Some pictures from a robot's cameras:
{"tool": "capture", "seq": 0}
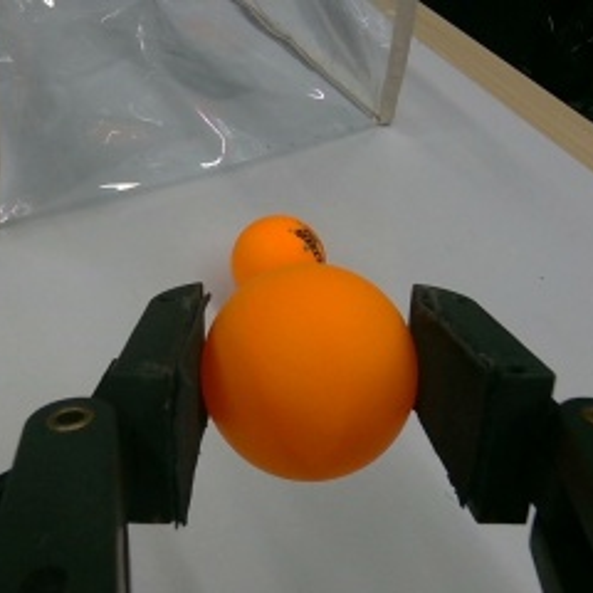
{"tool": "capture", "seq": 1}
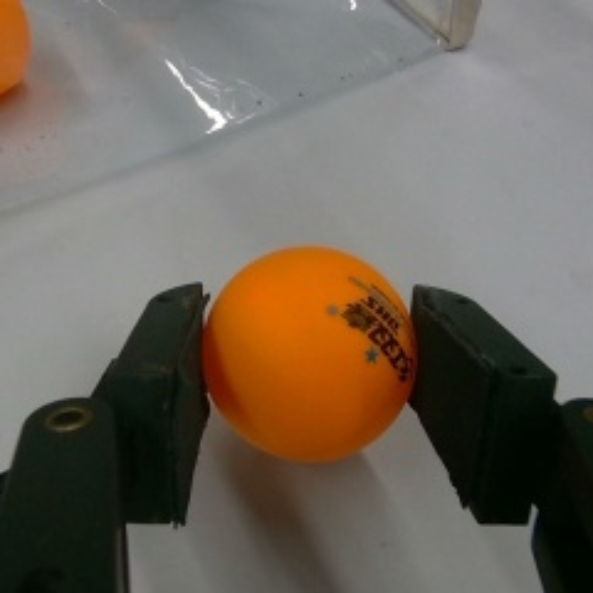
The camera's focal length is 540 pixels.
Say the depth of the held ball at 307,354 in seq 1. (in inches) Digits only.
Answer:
3.0
